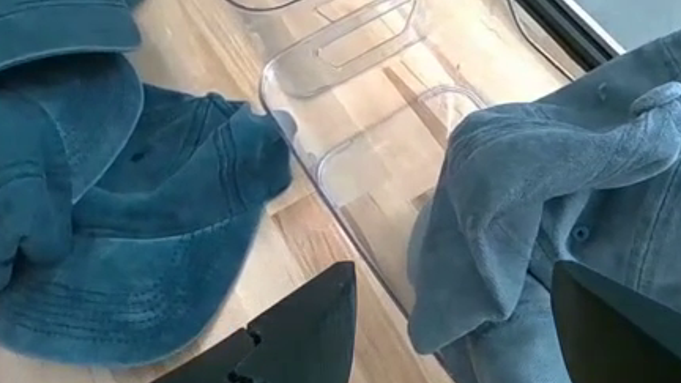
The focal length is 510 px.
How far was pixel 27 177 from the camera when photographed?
323mm

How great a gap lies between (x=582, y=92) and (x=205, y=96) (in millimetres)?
287

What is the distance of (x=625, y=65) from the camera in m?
0.22

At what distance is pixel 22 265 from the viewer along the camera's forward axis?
0.34m

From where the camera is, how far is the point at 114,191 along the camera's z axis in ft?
1.18

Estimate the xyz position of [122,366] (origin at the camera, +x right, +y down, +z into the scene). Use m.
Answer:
(-0.126, 0.102, 0.318)

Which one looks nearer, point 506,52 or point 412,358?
point 412,358

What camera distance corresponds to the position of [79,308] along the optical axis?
1.063ft

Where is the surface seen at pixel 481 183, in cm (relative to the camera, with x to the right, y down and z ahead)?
(4.8, -0.3, 16.8)

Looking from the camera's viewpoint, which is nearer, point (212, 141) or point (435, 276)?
point (435, 276)

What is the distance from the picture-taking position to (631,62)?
0.720 ft

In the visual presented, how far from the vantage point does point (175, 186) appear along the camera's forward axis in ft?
1.10

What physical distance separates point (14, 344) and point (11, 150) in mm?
114

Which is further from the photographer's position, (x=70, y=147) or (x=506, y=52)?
(x=506, y=52)

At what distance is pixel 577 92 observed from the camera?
240 mm

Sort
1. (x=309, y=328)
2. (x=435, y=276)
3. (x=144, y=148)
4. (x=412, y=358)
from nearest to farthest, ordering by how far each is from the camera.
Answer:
(x=309, y=328), (x=435, y=276), (x=412, y=358), (x=144, y=148)

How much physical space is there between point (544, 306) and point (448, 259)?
0.171 feet

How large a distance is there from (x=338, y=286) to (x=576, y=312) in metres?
0.04

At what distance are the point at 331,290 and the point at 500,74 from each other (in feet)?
1.19

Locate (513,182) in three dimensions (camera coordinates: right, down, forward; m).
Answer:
(0.055, -0.003, 0.157)

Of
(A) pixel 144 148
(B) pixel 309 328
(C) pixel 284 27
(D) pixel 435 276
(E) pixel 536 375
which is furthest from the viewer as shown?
(C) pixel 284 27

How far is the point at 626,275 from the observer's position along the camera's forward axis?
0.708 feet

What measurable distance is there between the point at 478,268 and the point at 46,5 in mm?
360
